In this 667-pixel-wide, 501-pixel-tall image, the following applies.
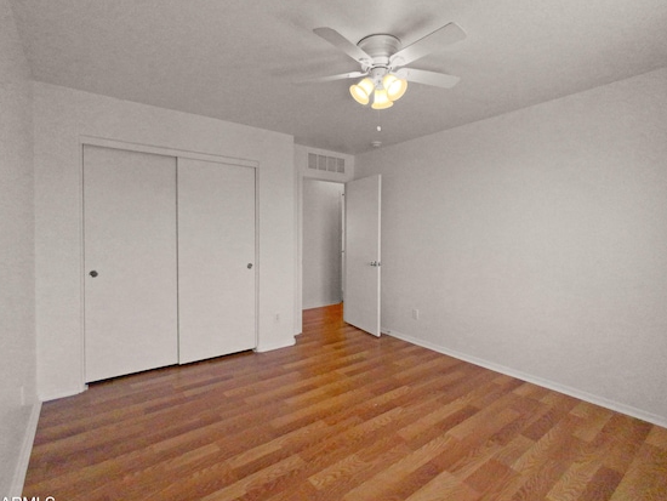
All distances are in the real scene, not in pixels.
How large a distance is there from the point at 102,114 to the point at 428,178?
3232 millimetres

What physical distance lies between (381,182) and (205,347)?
9.30 feet

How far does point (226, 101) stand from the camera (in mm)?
2903

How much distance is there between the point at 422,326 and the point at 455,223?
130cm

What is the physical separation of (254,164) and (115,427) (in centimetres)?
259

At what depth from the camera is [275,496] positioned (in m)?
1.74

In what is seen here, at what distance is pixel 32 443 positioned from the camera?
7.19ft

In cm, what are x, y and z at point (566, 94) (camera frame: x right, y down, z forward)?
(193, -129, 262)

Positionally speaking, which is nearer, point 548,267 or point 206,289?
point 548,267

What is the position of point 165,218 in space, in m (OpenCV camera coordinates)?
(-1.61, -0.31, 3.24)

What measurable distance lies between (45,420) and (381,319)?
341 cm

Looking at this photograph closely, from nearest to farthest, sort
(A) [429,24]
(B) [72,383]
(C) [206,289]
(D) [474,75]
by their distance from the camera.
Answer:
(A) [429,24]
(D) [474,75]
(B) [72,383]
(C) [206,289]

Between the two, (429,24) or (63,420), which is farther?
(63,420)

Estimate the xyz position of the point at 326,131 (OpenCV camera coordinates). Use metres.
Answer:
(-0.07, -1.35, 3.71)

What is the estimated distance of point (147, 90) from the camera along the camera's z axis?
2706 millimetres

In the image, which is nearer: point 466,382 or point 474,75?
point 474,75

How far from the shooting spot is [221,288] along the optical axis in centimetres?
358

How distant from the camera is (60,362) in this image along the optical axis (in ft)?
9.14

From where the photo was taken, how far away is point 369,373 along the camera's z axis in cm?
320

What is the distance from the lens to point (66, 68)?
2365 mm

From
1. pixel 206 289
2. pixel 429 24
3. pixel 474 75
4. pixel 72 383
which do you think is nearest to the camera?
pixel 429 24

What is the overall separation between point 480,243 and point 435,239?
1.79 feet

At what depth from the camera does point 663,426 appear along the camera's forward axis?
2271mm
